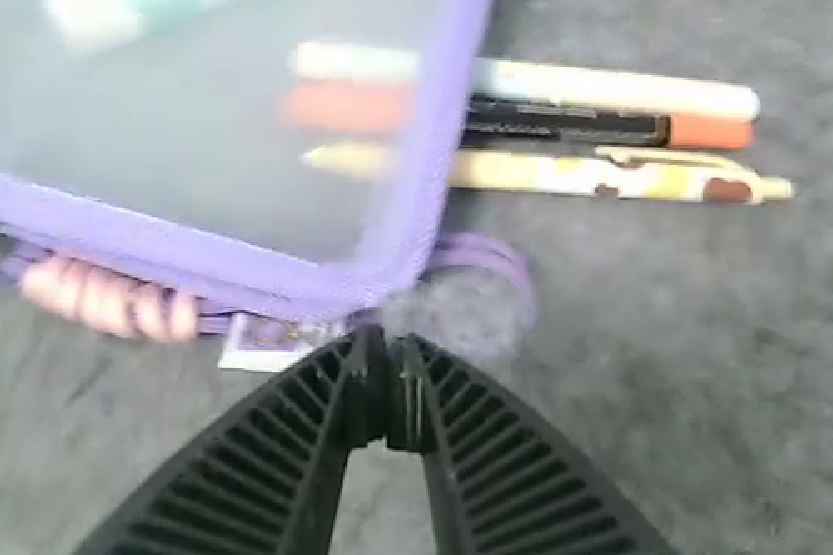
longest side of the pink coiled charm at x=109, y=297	4.9 cm
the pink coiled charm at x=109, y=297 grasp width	1.6 cm
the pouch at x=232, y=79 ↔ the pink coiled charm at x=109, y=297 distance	7.8 cm
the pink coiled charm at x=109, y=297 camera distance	19.7 cm
